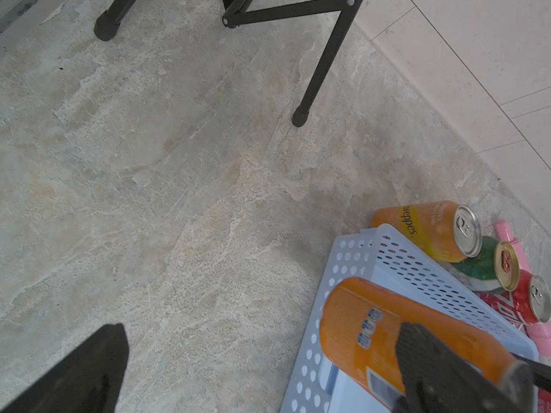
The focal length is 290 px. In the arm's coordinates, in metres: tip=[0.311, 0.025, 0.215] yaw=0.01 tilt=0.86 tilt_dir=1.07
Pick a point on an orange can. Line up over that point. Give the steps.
Orange can: pixel (364, 311)
Spot straight below the gripper: (152, 279)
Gap right in the image ≈ 0.111 m
Gap up in the image ≈ -0.013 m
Image right, in the arm's axes = (cos(yaw), sin(yaw)) = (cos(0.01), sin(0.01)) = (1.000, 0.010)
Image up, in the arm's axes = (-sin(yaw), cos(yaw)) = (-0.010, 1.000)
Move = gap right × image right + gap up × image up = 0.111 × (1.000, 0.010) + (-0.013) × (-0.010, 1.000) = (0.111, -0.012) m
Target = tip + move = (0.311, 0.025) + (0.111, -0.012) = (0.422, 0.013) m
Length of the move = √(0.111² + (-0.012)²) = 0.112 m
Already lined up (within 0.02 m)? 0.112 ≥ 0.02, so no
